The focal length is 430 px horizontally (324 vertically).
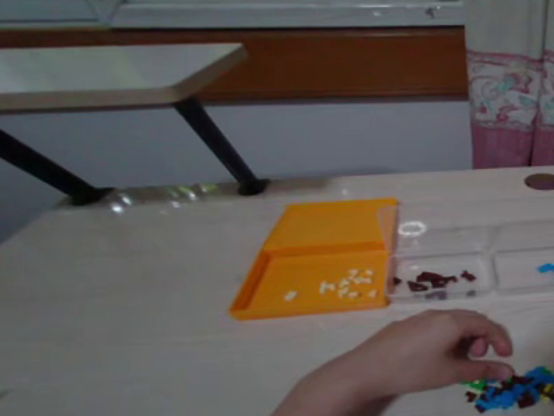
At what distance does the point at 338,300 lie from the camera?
414 millimetres

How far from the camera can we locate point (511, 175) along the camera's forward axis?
526 millimetres

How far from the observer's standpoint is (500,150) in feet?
2.283

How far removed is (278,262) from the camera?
49.1 cm

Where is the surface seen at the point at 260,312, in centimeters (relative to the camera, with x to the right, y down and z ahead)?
(-1.3, 12.1, 43.0)

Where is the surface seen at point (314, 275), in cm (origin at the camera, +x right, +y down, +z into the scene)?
(3.2, 8.7, 45.8)

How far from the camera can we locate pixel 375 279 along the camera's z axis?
420 mm

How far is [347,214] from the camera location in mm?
530

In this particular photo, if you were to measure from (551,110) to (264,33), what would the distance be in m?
0.500

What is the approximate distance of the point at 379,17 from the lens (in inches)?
28.19

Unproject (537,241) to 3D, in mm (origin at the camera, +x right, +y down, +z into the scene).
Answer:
(243, 45, 386)

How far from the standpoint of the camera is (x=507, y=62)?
0.599 m

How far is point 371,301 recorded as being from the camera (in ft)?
1.309
